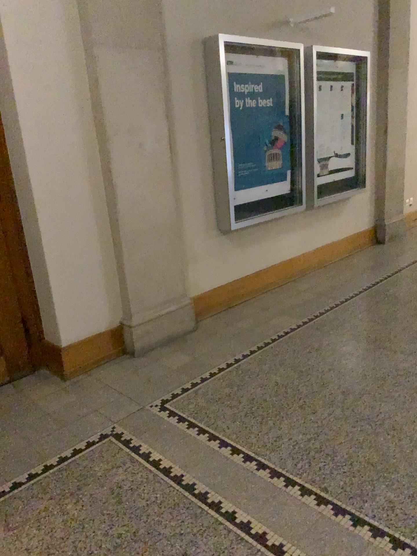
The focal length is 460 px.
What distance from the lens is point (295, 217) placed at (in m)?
4.66

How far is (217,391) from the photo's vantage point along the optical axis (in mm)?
2803

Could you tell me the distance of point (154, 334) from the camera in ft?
11.3

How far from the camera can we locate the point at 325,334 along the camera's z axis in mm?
3422

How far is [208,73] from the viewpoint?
3.53 metres

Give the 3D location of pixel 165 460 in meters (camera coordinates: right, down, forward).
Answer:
(-0.20, 0.91, 2.21)

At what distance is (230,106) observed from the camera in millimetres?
3766

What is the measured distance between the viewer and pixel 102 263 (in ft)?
10.5

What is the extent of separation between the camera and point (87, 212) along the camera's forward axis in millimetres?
3068

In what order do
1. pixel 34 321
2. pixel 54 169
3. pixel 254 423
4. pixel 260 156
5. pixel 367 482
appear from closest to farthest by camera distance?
pixel 367 482
pixel 254 423
pixel 54 169
pixel 34 321
pixel 260 156

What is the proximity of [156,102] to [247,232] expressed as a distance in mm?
1535

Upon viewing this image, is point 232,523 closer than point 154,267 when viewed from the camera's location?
Yes

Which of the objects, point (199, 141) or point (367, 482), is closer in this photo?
point (367, 482)

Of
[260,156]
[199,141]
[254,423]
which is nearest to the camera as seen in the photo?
[254,423]

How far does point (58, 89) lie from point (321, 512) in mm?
2651

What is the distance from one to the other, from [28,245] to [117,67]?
128cm

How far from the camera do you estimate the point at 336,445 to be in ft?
7.28

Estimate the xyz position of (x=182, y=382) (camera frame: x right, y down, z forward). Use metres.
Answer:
(-0.16, 0.70, 2.94)

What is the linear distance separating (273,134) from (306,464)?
2.95m

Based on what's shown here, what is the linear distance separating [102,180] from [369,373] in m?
2.12

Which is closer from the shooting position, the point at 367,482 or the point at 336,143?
the point at 367,482

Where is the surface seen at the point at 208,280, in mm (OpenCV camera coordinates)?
(8, 72, 3975)

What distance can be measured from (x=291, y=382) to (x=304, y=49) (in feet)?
10.1
